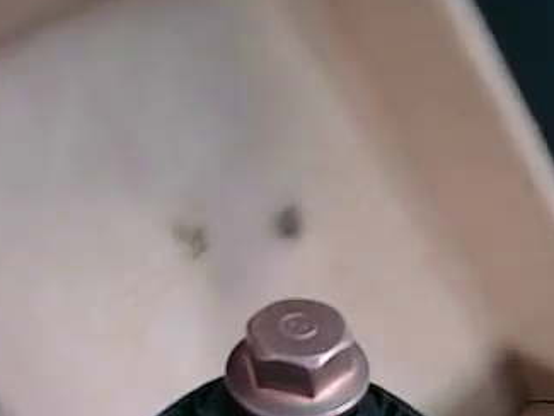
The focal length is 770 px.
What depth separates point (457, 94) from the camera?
211 millimetres

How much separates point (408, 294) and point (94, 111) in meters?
0.099

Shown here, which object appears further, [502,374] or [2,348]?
[502,374]

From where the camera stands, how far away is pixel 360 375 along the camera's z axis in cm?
11.6

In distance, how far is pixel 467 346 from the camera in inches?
8.94

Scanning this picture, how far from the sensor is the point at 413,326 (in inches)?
8.67

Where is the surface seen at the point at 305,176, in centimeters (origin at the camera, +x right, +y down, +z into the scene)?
(0.8, -0.9, 21.4)

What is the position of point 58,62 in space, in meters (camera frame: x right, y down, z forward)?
(-0.053, -0.035, 0.195)

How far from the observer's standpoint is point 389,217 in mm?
223

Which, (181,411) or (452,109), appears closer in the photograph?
(181,411)

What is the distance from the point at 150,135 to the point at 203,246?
31mm

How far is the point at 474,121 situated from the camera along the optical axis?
0.695 ft

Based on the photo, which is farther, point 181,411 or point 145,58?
point 145,58

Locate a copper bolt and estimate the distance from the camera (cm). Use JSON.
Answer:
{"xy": [297, 364], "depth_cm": 11.0}

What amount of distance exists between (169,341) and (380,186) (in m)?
0.076

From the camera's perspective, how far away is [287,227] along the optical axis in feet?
0.687

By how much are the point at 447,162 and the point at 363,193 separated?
0.083 ft

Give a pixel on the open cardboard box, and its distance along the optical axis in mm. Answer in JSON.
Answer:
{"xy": [519, 212], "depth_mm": 218}

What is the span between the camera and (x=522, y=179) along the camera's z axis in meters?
0.213
